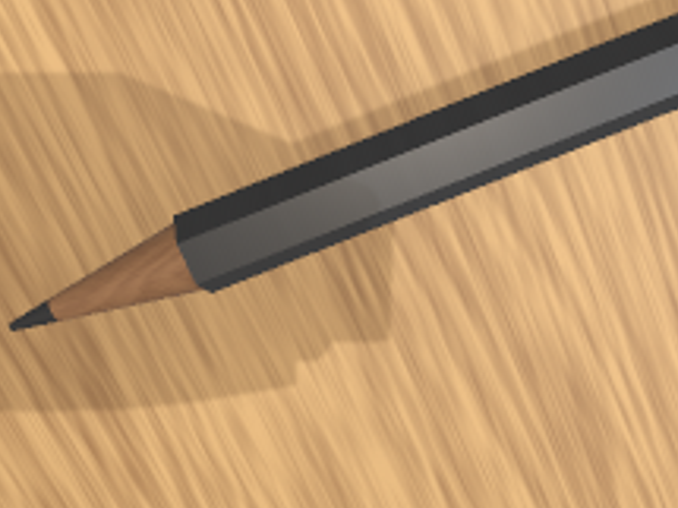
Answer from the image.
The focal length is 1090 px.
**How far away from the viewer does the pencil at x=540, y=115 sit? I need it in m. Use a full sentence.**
The z-distance from the camera to the pencil at x=540, y=115 is 0.130 metres.

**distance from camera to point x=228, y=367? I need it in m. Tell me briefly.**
The depth at point x=228, y=367 is 0.150 metres.

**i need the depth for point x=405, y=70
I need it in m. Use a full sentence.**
From the viewpoint of this photo, point x=405, y=70 is 0.139 metres away.

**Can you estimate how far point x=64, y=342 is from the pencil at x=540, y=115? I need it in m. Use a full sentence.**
Measured in 3D, the distance from the pencil at x=540, y=115 to point x=64, y=342 is 0.070 metres.

